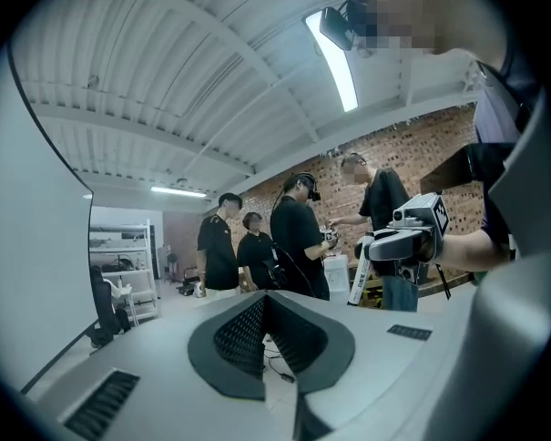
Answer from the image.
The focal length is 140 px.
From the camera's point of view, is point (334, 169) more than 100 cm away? Yep.
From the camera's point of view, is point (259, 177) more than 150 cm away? Yep.
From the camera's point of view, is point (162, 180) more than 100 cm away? Yep.
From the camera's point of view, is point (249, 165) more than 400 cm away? Nope.
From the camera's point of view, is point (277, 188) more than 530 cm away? Nope.
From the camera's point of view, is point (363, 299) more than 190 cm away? Nope.
